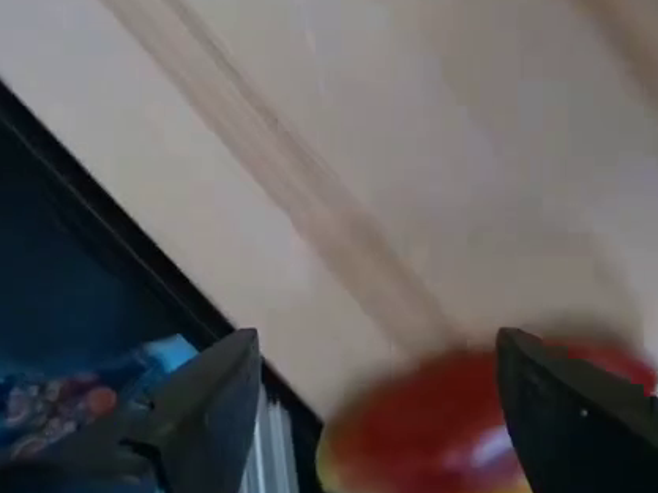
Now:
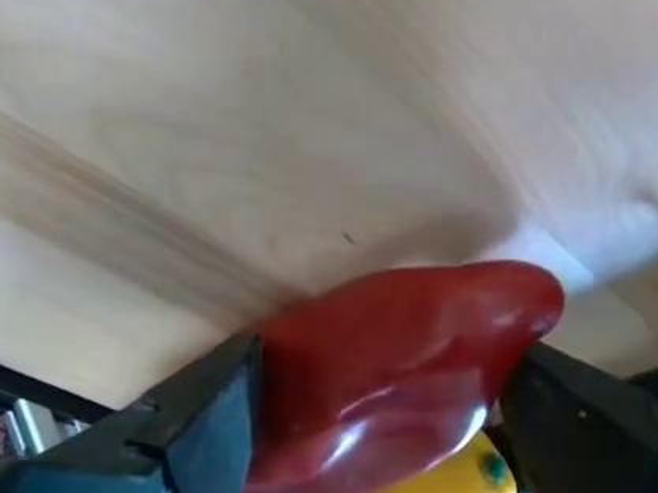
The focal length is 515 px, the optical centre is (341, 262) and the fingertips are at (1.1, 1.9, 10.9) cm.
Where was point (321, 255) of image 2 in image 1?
[483, 319]
